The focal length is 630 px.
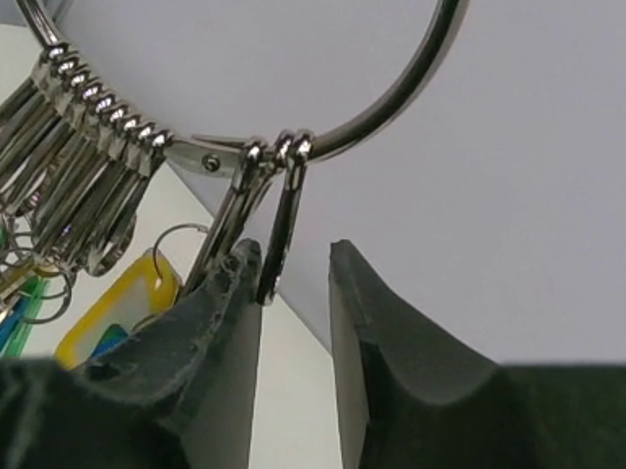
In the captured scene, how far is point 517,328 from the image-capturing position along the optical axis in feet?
2.122

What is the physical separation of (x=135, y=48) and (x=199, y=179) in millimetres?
201

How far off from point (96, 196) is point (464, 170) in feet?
1.783

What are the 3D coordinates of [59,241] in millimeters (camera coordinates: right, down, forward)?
(-59, 2, 146)

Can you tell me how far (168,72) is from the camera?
793 millimetres

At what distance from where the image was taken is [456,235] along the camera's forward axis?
2.166 feet

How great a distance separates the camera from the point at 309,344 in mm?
710

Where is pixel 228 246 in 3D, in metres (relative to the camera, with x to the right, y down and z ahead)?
(-0.018, 0.002, 0.136)

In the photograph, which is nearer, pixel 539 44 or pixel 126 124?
pixel 126 124

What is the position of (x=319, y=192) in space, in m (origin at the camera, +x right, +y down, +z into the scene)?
(0.007, -0.048, 0.723)

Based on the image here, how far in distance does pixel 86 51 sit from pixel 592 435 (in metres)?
0.920

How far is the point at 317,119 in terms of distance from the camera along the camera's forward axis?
2.327 ft

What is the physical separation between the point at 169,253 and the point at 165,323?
0.584 m

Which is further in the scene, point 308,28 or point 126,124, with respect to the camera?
point 308,28

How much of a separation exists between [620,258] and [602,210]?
0.152 feet

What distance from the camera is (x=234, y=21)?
73.8cm

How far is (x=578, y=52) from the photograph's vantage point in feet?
1.897

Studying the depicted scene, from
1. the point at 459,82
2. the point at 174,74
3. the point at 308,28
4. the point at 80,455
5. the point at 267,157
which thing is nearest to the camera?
the point at 80,455

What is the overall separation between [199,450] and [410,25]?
639 mm

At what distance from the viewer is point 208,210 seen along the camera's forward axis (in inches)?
30.40

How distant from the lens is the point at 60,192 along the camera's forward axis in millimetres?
144

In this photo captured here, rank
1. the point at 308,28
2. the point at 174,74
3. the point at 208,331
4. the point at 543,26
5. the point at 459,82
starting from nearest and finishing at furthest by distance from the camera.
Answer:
the point at 208,331 → the point at 543,26 → the point at 459,82 → the point at 308,28 → the point at 174,74

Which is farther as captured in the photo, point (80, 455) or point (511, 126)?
point (511, 126)
